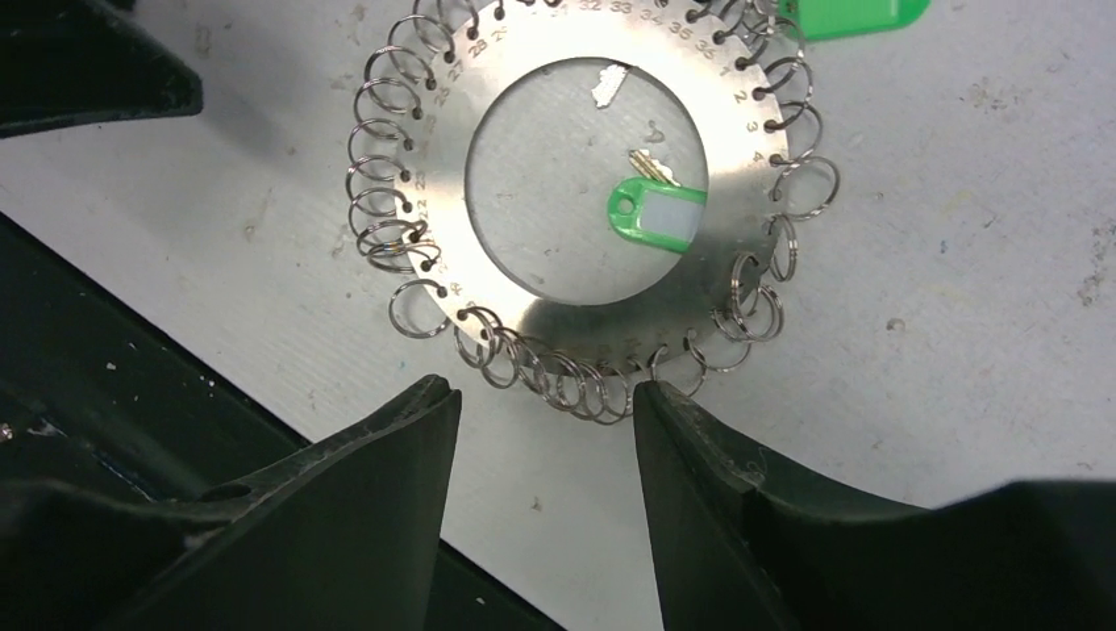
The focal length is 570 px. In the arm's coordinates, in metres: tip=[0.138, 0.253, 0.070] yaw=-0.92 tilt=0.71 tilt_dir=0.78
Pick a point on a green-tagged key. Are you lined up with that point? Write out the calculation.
Green-tagged key: at (657, 209)
Going straight down, the gripper lands at: (563, 335)
Gap right in the image ≈ 0.033 m
Gap up in the image ≈ 0.047 m
Image right, in the arm's axes = (cos(yaw), sin(yaw)) = (cos(-0.92), sin(-0.92)) = (0.606, -0.796)
Image up, in the arm's axes = (-sin(yaw), cos(yaw)) = (0.796, 0.606)
Move = gap right * image right + gap up * image up = 0.033 * (0.606, -0.796) + 0.047 * (0.796, 0.606) = (0.057, 0.002) m
Goal = tip + move = (0.138, 0.253) + (0.057, 0.002) = (0.195, 0.255) m
Length of the move = sqrt(0.057^2 + 0.002^2) = 0.057 m
Lined up (within 0.02 m)? 0.057 >= 0.02, so no
